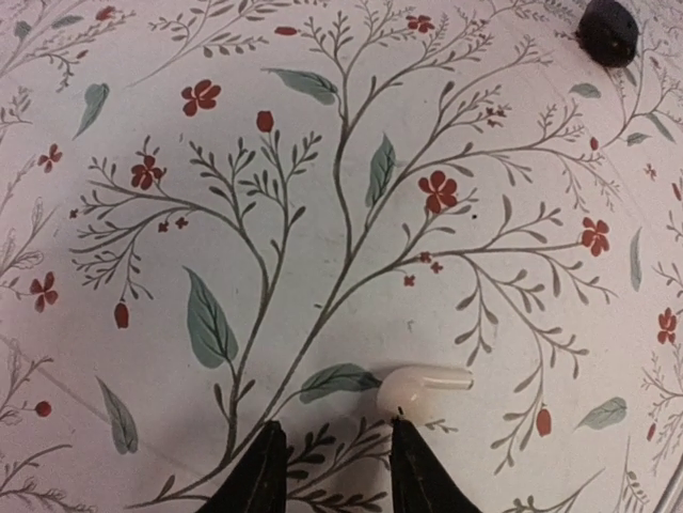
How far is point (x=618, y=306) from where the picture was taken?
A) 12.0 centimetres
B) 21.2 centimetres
A
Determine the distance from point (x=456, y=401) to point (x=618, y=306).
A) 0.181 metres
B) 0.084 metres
B
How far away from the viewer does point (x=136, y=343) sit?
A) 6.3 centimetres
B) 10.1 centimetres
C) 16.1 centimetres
B
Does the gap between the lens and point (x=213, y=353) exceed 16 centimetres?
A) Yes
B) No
B
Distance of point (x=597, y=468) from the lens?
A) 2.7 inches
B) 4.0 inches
B
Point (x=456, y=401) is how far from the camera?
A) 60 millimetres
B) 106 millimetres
B
